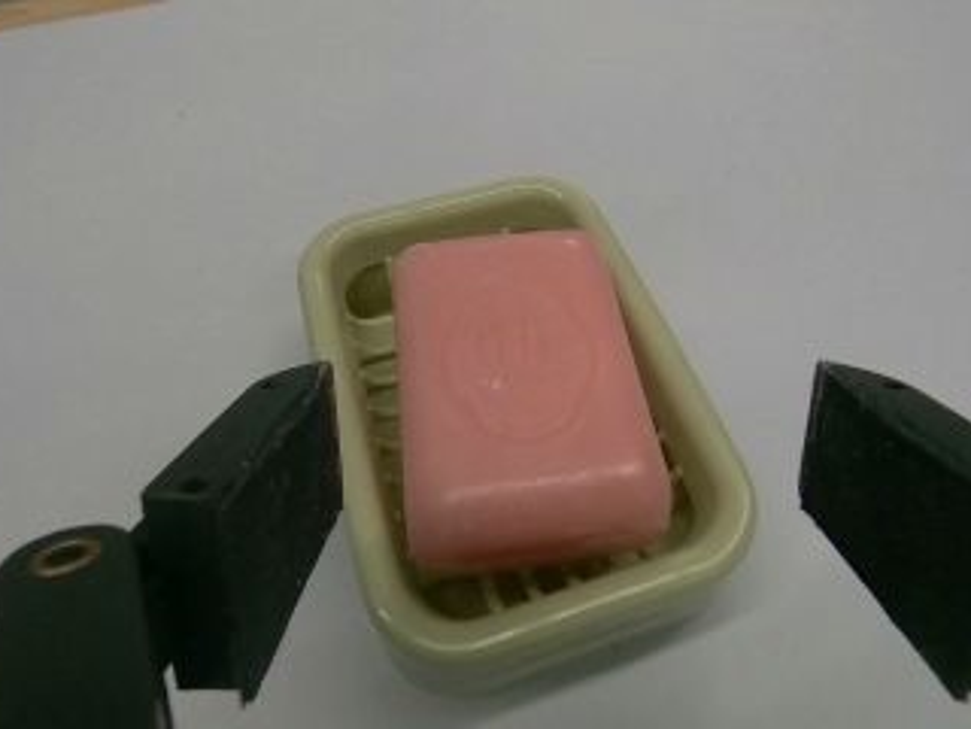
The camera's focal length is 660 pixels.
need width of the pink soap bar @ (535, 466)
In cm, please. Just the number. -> 5.1
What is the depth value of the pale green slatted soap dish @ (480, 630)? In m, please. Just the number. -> 0.122
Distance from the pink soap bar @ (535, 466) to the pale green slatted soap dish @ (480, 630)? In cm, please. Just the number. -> 3.2
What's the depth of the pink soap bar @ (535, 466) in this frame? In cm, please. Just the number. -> 12.9
